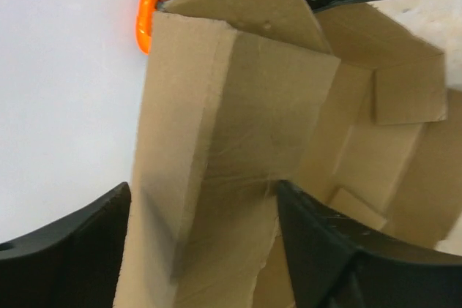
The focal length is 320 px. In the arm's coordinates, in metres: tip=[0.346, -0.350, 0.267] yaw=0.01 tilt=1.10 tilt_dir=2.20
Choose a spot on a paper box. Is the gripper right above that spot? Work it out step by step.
Paper box: at (235, 118)
Where the gripper would land: (205, 188)
Offset right in the picture ≈ 0.034 m
Offset up in the picture ≈ 0.032 m
Picture right, in the arm's axes = (cos(yaw), sin(yaw)) = (cos(0.01), sin(0.01)) = (1.000, 0.010)
Picture up, in the arm's axes = (-sin(yaw), cos(yaw)) = (-0.010, 1.000)
Move = offset right * picture right + offset up * picture up = 0.034 * (1.000, 0.010) + 0.032 * (-0.010, 1.000) = (0.034, 0.032) m
Goal = tip + move = (0.346, -0.350) + (0.034, 0.032) = (0.380, -0.318) m
Length of the move = sqrt(0.034^2 + 0.032^2) = 0.047 m
Lined up (within 0.02 m)? 0.047 >= 0.02, so no
